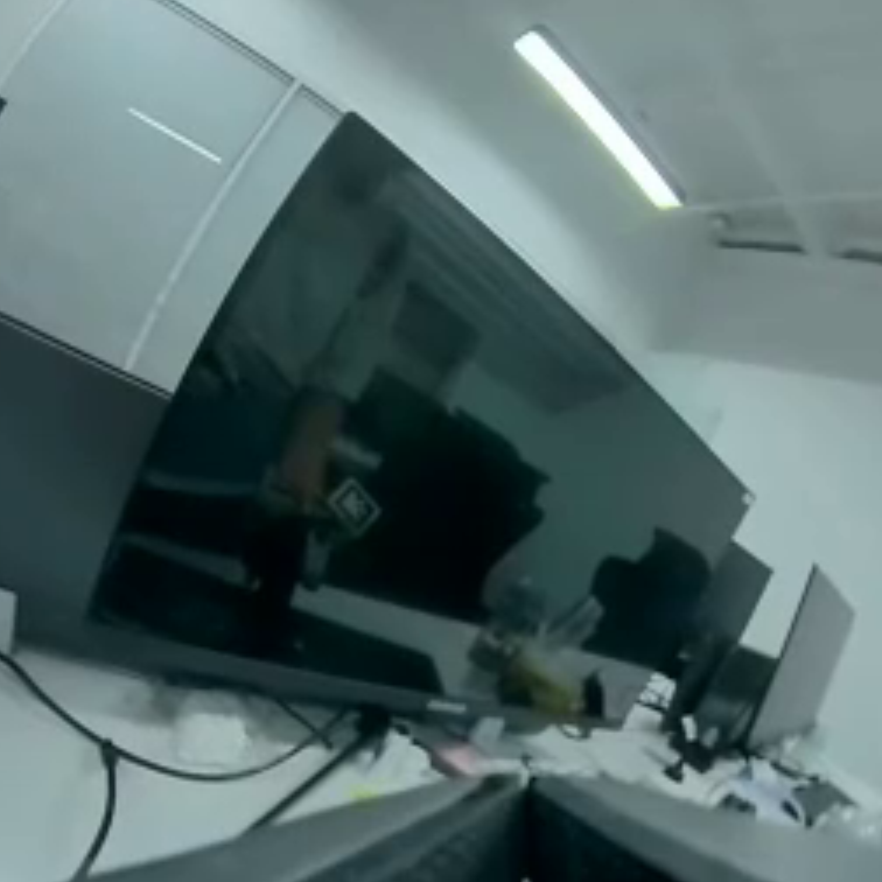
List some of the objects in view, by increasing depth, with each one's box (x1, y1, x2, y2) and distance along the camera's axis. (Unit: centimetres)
1. black computer monitor: [88, 119, 749, 724]; 36.4 cm
2. black computer monitor: [746, 567, 854, 752]; 108.3 cm
3. black computer monitor: [668, 542, 770, 724]; 131.4 cm
4. fluorescent ceiling light: [514, 28, 682, 210]; 192.8 cm

